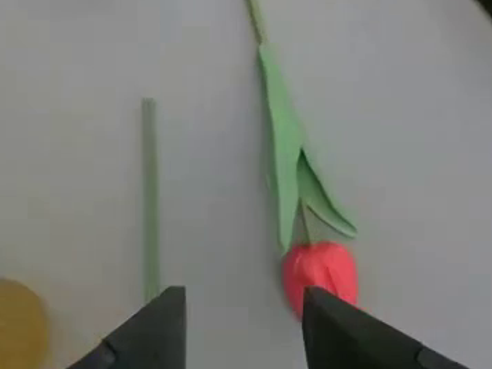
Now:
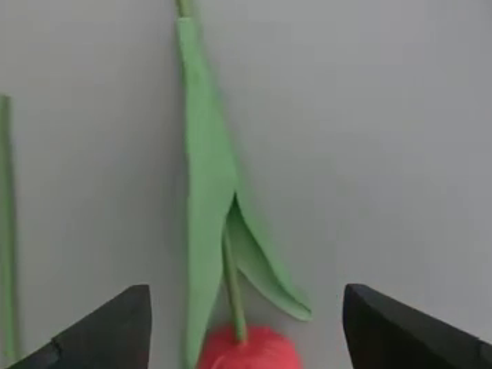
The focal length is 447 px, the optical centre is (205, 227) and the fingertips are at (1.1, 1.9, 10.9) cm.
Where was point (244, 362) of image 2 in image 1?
[317, 257]
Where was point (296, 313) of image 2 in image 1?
[348, 231]
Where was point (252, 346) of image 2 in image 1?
[320, 249]
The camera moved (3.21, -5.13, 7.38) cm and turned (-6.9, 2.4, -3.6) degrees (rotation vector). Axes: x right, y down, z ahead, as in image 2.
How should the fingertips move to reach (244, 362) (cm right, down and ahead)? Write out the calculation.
Same point in image 1: (317, 257)
Lens distortion: small
Corrected for the turn = (317, 257) rotated by (6.9, -2.4, 3.6) degrees = (297, 209)
Disparity in y = 209 - 362 = -153 px
Pixels from centre = 209 - 227 = -18 px
Depth = (focal length · move down - pixels from centre · move ahead) / disparity = (447 · (-5.13) - (-18) · 7.38) / (-153) = (-2293.11 - (-132.84)) / (-153) = -2160.27 / (-153) = 14.1 cm
Right of the camera = (x - centre x) · depth / focal length = (244 - 205) · 14.1 / 447 = 1.2 cm
Down from the camera = (y - centre y) · depth / focal length = (362 - 227) · 14.1 / 447 = 4.3 cm
Offset = (right, down, depth) - fingertips = (1.2, 4.3, 14.1) - (1.1, 1.9, 10.9) = (0.1, 2.4, 3.2) cm
Is that point where the fingertips would close? no
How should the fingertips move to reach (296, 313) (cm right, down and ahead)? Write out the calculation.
Same point in image 1: (348, 231)
Lens distortion: small
Corrected for the turn = (348, 231) rotated by (6.9, -2.4, 3.6) degrees = (329, 186)
Disparity in y = 186 - 313 = -127 px
Pixels from centre = 186 - 227 = -41 px
Depth = (focal length · move down - pixels from centre · move ahead) / disparity = (447 · (-5.13) - (-41) · 7.38) / (-127) = (-2293.11 - (-302.58)) / (-127) = -1990.53 / (-127) = 15.7 cm
Right of the camera = (x - centre x) · depth / focal length = (296 - 205) · 15.7 / 447 = 3.2 cm
Down from the camera = (y - centre y) · depth / focal length = (313 - 227) · 15.7 / 447 = 3.0 cm
Offset = (right, down, depth) - fingertips = (3.2, 3.0, 15.7) - (1.1, 1.9, 10.9) = (2.1, 1.1, 4.8) cm
Is that point where the fingertips would close? no
